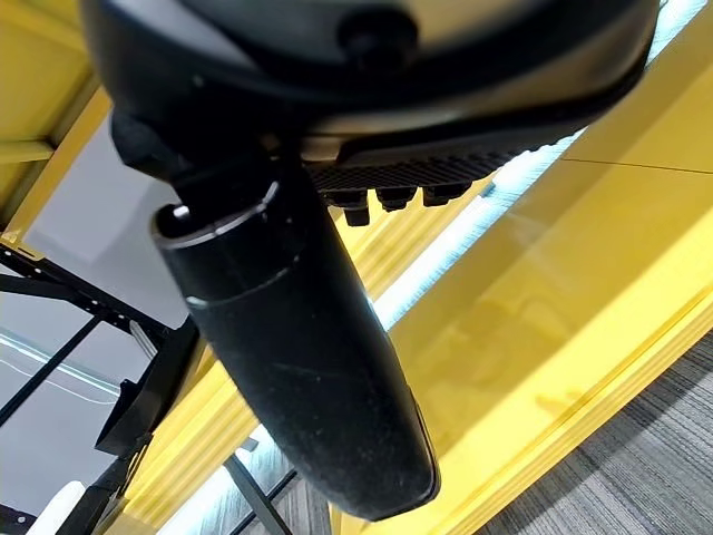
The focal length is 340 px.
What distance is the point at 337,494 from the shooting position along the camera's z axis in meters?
0.080

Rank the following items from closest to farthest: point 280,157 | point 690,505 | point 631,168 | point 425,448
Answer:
point 280,157
point 425,448
point 690,505
point 631,168

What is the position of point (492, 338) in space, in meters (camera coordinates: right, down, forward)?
(0.236, 0.108, 0.582)

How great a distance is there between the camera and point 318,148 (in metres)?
0.063

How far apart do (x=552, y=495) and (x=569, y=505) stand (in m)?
0.028

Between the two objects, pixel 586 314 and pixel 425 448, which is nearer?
pixel 425 448

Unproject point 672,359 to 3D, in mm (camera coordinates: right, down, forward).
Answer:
(382, 102, 402)

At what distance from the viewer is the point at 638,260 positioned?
1.607ft

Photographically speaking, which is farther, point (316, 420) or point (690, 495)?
point (690, 495)

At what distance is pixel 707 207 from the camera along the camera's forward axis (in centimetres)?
46.5

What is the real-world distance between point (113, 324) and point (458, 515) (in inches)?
29.56

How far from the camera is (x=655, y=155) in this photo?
56.1 cm

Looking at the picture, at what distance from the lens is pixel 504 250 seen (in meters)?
0.696

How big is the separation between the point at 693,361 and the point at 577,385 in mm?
257

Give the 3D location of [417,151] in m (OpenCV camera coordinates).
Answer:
(0.012, -0.025, 0.066)

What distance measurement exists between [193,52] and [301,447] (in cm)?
7.3

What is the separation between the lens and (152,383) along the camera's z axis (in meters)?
0.491

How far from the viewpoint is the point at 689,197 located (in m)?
0.491

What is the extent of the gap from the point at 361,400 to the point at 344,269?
0.029 m

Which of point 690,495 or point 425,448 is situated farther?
point 690,495

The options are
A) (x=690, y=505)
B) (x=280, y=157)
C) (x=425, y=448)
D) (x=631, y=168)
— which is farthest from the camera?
(x=631, y=168)

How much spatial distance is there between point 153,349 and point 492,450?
70.7 cm

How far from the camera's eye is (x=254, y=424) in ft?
1.036
